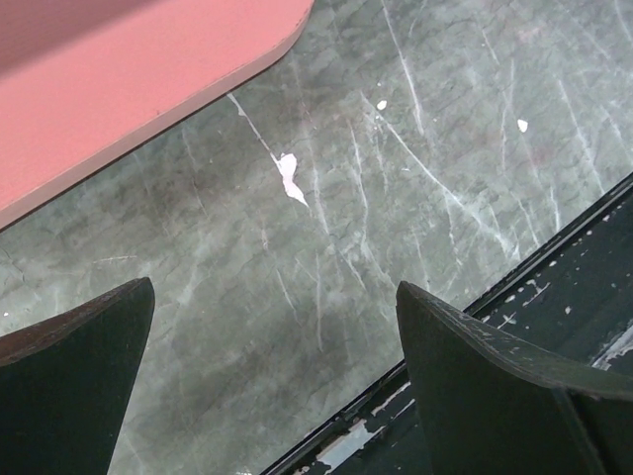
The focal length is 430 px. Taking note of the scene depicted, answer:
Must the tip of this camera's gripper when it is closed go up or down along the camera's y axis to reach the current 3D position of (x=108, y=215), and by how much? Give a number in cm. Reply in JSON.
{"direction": "up", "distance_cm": 3.0}

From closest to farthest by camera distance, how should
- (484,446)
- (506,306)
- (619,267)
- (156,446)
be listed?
(484,446), (156,446), (506,306), (619,267)

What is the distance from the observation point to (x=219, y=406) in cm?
20.7

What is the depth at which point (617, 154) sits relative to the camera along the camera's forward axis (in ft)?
1.070

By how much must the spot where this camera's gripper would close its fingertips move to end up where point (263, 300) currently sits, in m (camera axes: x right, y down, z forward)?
(-0.013, 0.015, 0.078)

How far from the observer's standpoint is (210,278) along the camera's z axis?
0.729ft

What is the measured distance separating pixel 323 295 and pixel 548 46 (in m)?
0.272

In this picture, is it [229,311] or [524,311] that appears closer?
[229,311]

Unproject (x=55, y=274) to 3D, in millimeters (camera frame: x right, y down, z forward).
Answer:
(-129, 18, 202)

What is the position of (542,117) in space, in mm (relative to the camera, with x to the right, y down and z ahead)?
(163, -87, 317)

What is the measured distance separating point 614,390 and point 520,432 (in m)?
0.016

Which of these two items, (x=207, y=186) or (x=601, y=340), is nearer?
(x=207, y=186)

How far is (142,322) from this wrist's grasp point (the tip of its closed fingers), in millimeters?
44

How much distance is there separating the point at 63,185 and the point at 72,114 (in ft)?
0.114

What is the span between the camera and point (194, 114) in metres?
0.245

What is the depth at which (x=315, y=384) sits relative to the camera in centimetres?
22.2

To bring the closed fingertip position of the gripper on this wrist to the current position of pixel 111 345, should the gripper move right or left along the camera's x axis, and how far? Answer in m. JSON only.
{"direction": "left", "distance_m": 0.040}

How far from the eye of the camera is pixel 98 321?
10.3 cm

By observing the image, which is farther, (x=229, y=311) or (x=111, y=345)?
(x=229, y=311)

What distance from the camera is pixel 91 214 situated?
0.214 m

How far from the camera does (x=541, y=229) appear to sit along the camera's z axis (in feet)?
0.947

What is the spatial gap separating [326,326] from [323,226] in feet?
0.186

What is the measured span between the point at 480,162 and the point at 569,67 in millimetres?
127

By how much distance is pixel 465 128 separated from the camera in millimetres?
295

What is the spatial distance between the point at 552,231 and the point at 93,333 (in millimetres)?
285

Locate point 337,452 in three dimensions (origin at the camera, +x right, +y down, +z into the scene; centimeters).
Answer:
(1.0, 10.9, 21.5)

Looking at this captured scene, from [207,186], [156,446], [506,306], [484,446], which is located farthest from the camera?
[506,306]
